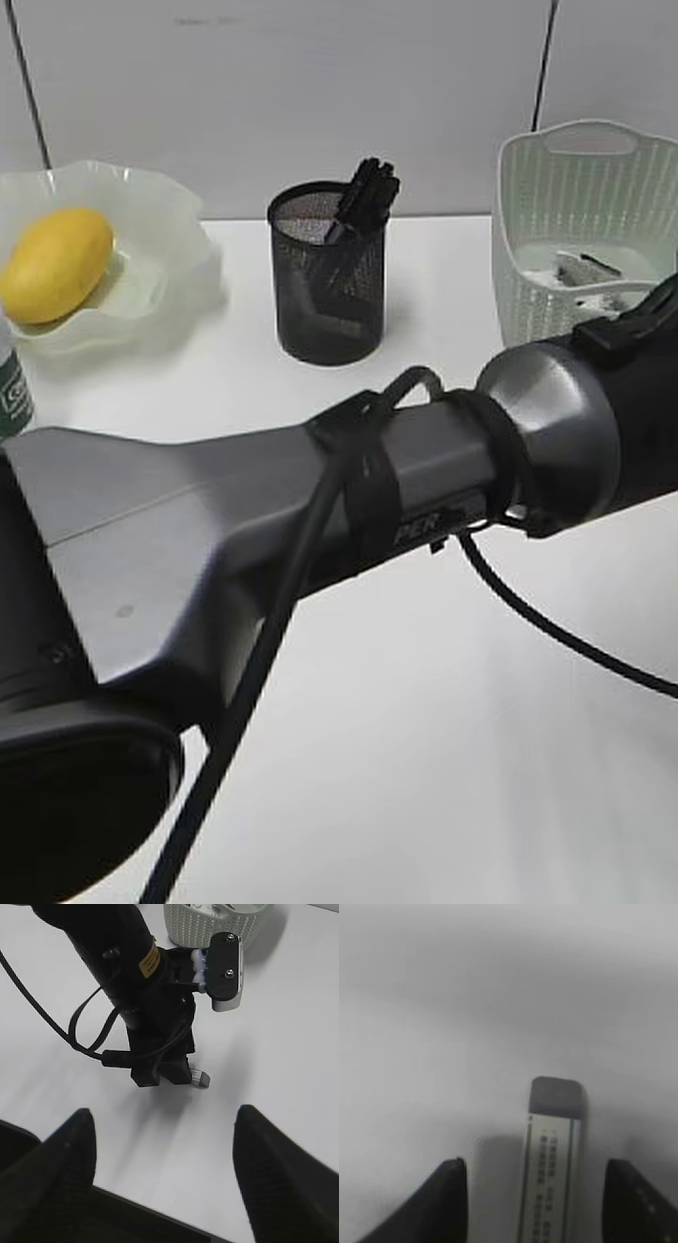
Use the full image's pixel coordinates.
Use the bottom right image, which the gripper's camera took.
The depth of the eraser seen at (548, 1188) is 127 mm.
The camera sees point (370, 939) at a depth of 145 mm.
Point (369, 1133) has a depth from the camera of 139 mm.
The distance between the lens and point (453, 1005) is 142 mm.
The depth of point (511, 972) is 143 mm.
